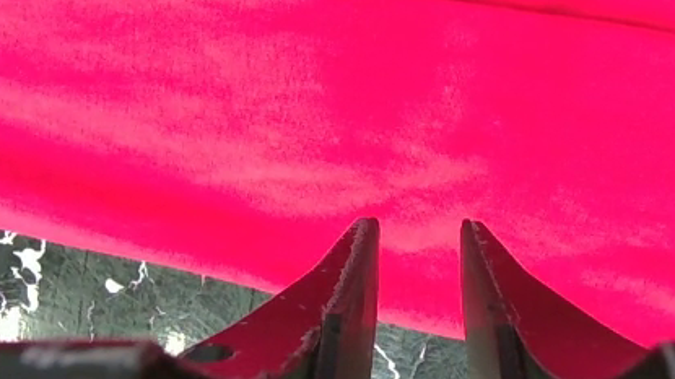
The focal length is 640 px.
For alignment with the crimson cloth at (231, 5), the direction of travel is left.
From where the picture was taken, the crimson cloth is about 19 centimetres away.
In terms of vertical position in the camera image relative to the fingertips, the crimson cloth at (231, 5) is further up.
